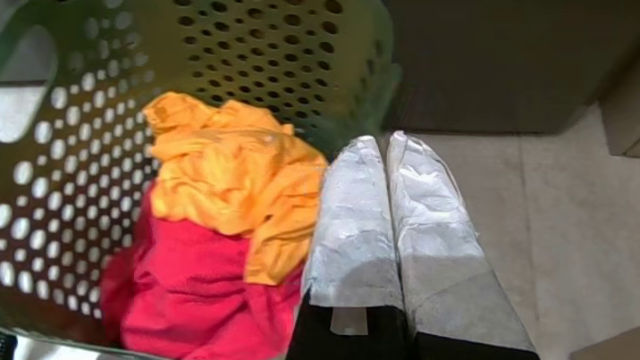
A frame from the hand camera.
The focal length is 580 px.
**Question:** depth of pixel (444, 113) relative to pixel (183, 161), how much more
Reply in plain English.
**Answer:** It's 12.0 cm deeper.

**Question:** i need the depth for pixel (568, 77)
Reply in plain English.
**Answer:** 68.8 cm or so.

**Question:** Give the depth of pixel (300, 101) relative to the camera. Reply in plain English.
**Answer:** Roughly 71.5 cm.

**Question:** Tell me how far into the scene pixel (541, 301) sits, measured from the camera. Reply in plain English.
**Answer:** It's 73.7 cm away.

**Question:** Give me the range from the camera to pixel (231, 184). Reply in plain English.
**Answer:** I'd estimate 60.2 cm.

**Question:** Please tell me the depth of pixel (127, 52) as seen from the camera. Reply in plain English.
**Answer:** I'd estimate 61.3 cm.

